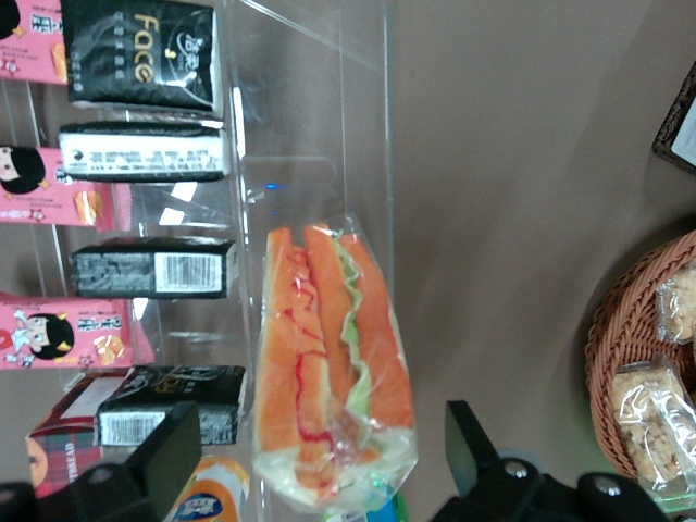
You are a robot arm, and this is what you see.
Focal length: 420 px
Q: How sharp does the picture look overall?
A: Somewhat soft and slightly grainy
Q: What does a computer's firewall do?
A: Filters network traffic
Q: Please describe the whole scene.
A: Several packaged snacks in pink and black wrappers sit in a clear plastic holder on the left, beside a long wrapped sandwich. A woven basket with more wrapped food is on the right, on a plain greyish surface. Black gripper parts show along the bottom edge.
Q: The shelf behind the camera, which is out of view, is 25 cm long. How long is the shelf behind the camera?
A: The shelf behind the camera is 25 cm long.
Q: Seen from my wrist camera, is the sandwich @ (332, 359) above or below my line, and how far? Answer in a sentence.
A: Offset is 23 millimeters up.
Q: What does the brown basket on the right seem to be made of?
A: Woven wicker or a similar material
